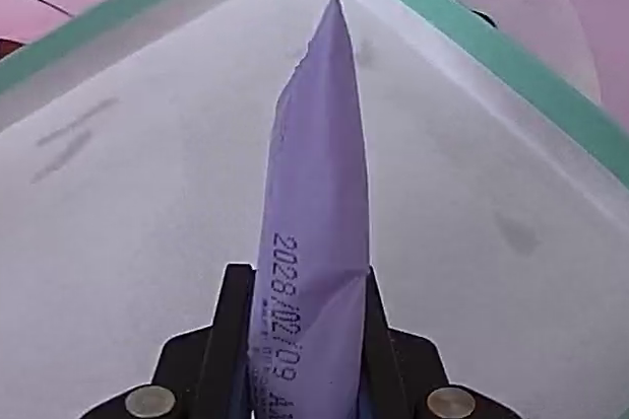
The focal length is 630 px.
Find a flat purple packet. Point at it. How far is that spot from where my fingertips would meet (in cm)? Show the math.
Where the fingertips would meet: at (295, 291), depth ≈ 12.9 cm
Flat purple packet: at (317, 173), depth ≈ 8.6 cm
Forward = object depth − fingertip depth = 8.6 − 12.9 = -4.3 cm
Right of the fingertips ≈ 0.3 cm
Down from the fingertips ≈ -2.9 cm
Distance = √(forward² + right² + down²) = √((-4.3)² + 0.3² + (-2.9)²) = 5.2 cm
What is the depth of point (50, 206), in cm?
21.9
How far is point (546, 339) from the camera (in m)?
0.161
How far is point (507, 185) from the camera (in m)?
0.195
